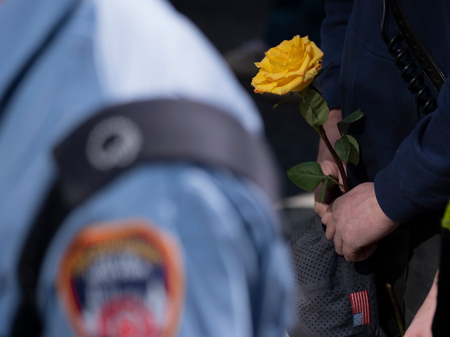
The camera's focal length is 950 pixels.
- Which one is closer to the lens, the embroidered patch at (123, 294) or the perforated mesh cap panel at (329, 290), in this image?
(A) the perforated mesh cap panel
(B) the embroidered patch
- (B)
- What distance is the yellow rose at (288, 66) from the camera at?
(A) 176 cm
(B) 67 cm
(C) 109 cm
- (C)
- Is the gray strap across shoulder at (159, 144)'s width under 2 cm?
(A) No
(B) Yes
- (A)
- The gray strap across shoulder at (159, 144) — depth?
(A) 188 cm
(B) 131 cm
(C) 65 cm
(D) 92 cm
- (C)
